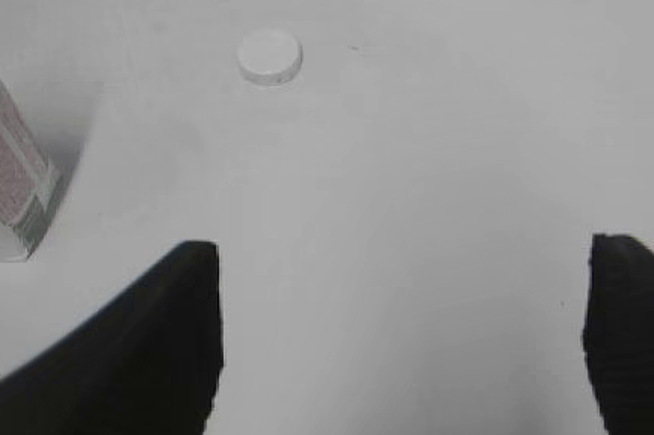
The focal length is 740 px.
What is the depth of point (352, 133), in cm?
43.5
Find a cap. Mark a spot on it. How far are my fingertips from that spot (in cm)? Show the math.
Where the fingertips would meet: pixel (408, 293), depth ~ 12.1 cm
Cap: pixel (269, 53), depth ~ 46.7 cm
Ahead = object depth - fingertip depth = 46.7 - 12.1 = 34.6 cm
Right of the fingertips ~ -9.1 cm
Down from the fingertips ~ -7.9 cm
Distance = sqrt(ahead**2 + right**2 + down**2) = sqrt(34.6**2 + (-9.1)**2 + (-7.9)**2) = 36.6 cm
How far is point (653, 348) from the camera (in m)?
0.095
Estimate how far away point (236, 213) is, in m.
0.401
